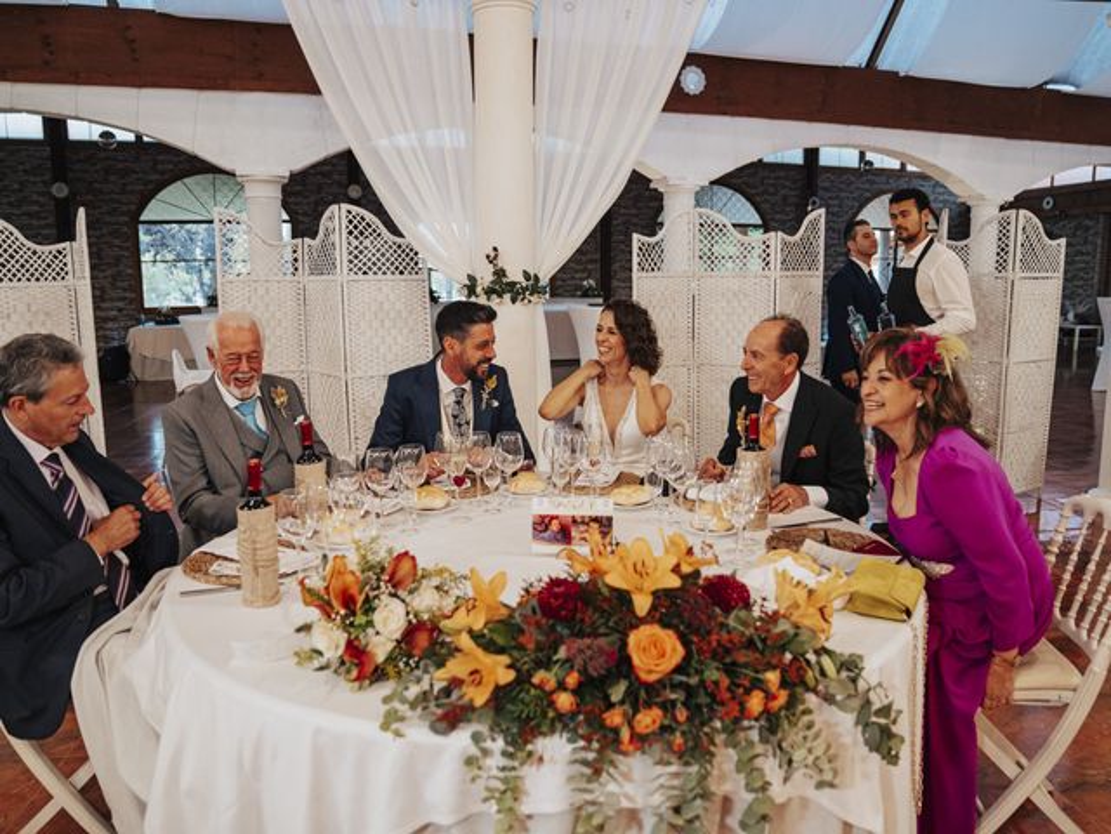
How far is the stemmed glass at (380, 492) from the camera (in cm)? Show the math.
Edge pixels: (378, 449), (378, 528)
True size ≈ 21.4 cm
Apparent size = 528 - 449 = 79 px
Focal length ≈ 920 px
Distance = focal length · true size / apparent size = 920 · 21.4 / 79 = 249.2 cm
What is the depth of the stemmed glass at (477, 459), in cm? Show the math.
Edge pixels: (479, 431), (479, 495)
True size ≈ 18.4 cm
Apparent size = 495 - 431 = 64 px
Distance = focal length · true size / apparent size = 920 · 18.4 / 64 = 264.5 cm
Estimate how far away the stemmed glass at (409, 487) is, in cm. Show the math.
Edge pixels: (409, 444), (414, 524)
True size ≈ 21.7 cm
Apparent size = √((414 - 409)² + (524 - 444)²) = 80 px
Distance = focal length · true size / apparent size = 920 · 21.7 / 80 = 249.6 cm
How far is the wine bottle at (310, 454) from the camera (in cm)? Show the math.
Edge pixels: (307, 417), (311, 489)
True size ≈ 17.0 cm
Apparent size = √((311 - 307)² + (489 - 417)²) = 72 px
Distance = focal length · true size / apparent size = 920 · 17.0 / 72 = 217.2 cm
